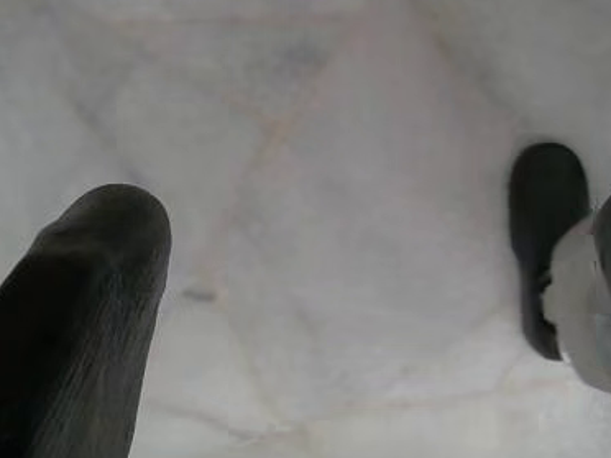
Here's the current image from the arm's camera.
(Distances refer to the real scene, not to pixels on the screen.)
1. Now find how far pixel (66,335) is from pixel (418,384). Write numbers in words.
Twenty-two inches
2. Which is further into the scene, pixel (66,335) or pixel (418,384)?
Pixel (418,384)
3. What distance separates pixel (184,94) from the camera? Write numbers in words.
Twenty-three inches
4. please estimate depth for pixel (234,164)
Write numbers in words.
Twenty-four inches
5. Where along the depth axis is pixel (483,132), counting from the camera? Write numbers in words.
Twenty-two inches
6. distance camera pixel (87,12)
Write numbers in words.
Twenty-four inches
7. the depth at pixel (238,450)? Write numbers in words.
Twenty-five inches
